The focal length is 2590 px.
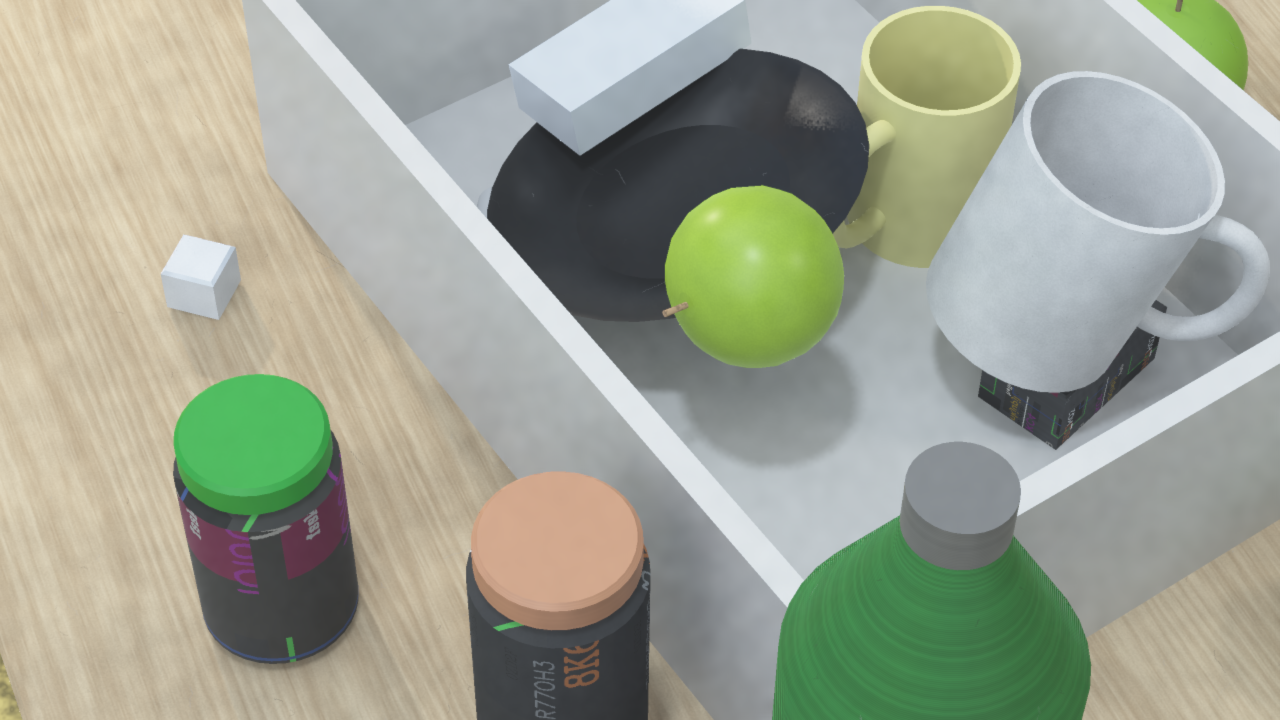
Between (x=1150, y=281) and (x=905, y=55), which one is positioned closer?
(x=1150, y=281)

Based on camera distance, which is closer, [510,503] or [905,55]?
[510,503]

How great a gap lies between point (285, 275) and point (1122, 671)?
1.305 feet

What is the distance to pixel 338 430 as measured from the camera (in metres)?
1.08

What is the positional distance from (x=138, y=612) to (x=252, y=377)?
0.13m

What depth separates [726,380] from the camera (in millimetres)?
1091

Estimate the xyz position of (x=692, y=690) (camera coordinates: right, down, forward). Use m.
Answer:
(0.020, 0.127, 0.993)

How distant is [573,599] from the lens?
85.2cm

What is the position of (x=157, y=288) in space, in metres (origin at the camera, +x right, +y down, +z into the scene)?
(-0.210, -0.031, 1.126)

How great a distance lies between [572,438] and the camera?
0.98 meters

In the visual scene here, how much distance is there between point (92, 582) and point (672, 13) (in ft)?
1.12

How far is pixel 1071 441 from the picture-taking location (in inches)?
42.16

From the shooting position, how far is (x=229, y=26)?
1.23 m

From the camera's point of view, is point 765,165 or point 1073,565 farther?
point 765,165

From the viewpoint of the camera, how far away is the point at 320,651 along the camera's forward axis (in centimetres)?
99.8

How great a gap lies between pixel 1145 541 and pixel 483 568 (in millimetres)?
273

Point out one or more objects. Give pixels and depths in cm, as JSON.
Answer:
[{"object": "block", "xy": [201, 277], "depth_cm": 109.8}]

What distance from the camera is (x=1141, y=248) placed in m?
0.96
